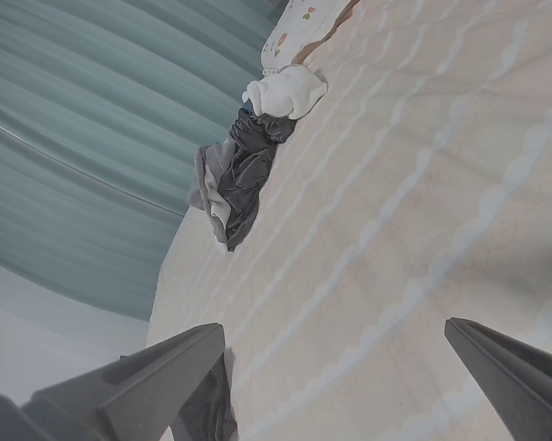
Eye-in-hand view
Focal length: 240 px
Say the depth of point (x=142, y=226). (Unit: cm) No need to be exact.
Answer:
The depth is 199cm.
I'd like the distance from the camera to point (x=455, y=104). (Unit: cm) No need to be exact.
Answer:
It's 17cm away.
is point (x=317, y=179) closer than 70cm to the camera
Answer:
yes
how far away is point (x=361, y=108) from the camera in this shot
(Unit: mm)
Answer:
Close to 299mm.
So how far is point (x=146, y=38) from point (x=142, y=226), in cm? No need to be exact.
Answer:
About 140cm, straight-line.
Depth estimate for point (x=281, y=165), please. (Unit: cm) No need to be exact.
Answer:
The depth is 47cm.
